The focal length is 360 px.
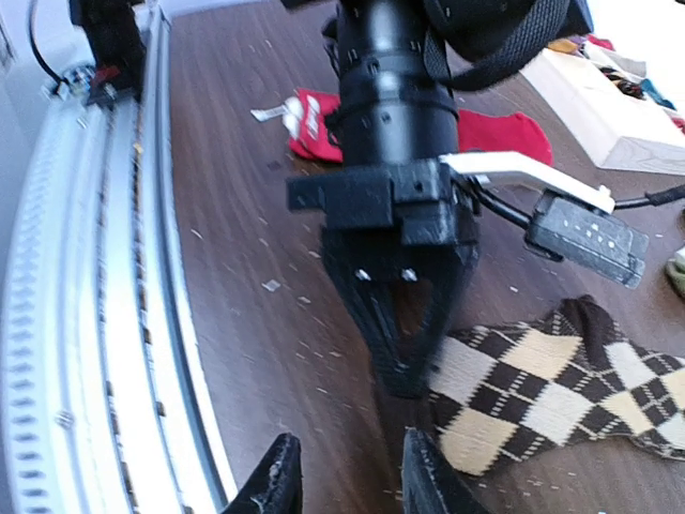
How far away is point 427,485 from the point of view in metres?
0.068

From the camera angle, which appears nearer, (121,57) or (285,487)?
(285,487)

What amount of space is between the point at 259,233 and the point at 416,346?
12.4 cm

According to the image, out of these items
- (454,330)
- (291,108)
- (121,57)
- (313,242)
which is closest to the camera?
(454,330)

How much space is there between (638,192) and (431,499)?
40.3 centimetres

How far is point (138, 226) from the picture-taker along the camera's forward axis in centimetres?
22.4

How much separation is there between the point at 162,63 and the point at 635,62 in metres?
0.693

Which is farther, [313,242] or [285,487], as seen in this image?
[313,242]

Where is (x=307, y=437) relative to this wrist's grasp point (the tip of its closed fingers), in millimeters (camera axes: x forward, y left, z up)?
(74, 21, -37)

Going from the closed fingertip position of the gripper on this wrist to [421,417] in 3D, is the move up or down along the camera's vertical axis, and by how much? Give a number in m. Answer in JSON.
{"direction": "down", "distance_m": 0.031}

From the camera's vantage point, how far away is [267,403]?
0.568 ft

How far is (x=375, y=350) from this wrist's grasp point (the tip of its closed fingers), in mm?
79

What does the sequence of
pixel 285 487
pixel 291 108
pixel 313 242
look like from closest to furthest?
1. pixel 285 487
2. pixel 313 242
3. pixel 291 108

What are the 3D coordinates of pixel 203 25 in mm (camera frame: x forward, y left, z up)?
(411, 200, 319)

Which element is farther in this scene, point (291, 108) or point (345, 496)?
point (291, 108)

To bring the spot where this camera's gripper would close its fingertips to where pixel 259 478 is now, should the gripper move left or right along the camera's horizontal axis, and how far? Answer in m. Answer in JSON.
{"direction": "left", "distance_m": 0.021}

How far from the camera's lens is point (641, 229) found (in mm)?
273

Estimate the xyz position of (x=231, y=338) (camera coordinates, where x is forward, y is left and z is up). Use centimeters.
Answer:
(19.0, 6.4, -4.6)

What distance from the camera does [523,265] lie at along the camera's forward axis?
23.5 cm

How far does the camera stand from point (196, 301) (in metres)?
0.199

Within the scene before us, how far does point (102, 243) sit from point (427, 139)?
218 mm

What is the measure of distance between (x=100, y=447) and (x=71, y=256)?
132 millimetres

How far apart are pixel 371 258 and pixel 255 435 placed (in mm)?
106

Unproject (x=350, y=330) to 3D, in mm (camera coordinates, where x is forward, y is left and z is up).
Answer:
(200, -2, -42)

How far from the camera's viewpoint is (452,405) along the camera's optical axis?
173 millimetres

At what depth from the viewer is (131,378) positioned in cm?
16.9

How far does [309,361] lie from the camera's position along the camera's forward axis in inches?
7.39
